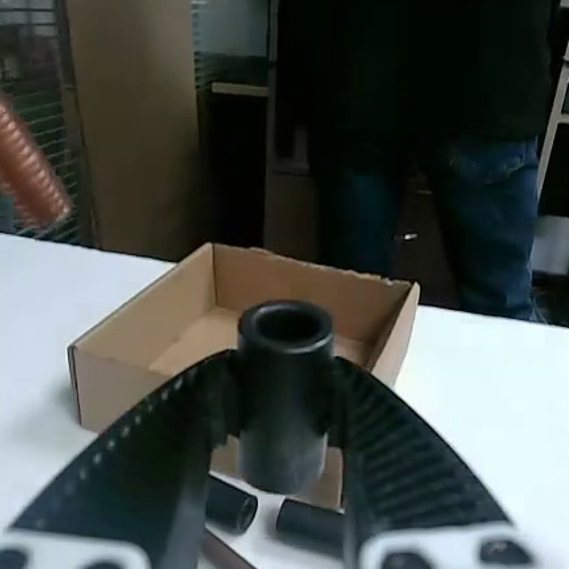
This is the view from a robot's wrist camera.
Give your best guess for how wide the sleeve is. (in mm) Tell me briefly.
Somewhere near 18 millimeters.
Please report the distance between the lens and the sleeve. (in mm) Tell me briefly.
120 millimeters, roughly.
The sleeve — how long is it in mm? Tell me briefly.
About 44 millimeters.
